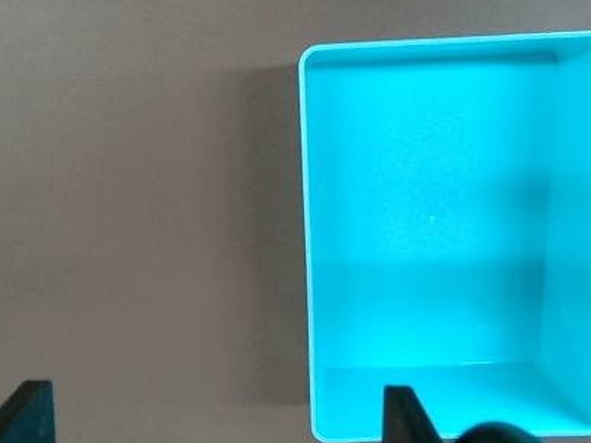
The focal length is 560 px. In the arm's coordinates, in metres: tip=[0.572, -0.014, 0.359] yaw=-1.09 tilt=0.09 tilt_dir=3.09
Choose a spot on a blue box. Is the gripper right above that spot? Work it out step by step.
Blue box: pixel (467, 161)
Spot straight below the gripper: (261, 182)
Error right in the picture ≈ 0.187 m
Error up in the picture ≈ 0.019 m
Picture right, in the arm's axes = (cos(yaw), sin(yaw)) = (cos(-1.09), sin(-1.09)) = (0.462, -0.887)
Picture up, in the arm's axes = (-sin(yaw), cos(yaw)) = (0.887, 0.462)
Move = error right × picture right + error up × picture up = 0.187 × (0.462, -0.887) + 0.019 × (0.887, 0.462) = (0.103, -0.157) m
New position = tip + move = (0.572, -0.014) + (0.103, -0.157) = (0.675, -0.171) m
Length of the move = √(0.103² + (-0.157)²) = 0.188 m
Lined up (within 0.02 m)? 0.188 ≥ 0.02, so no
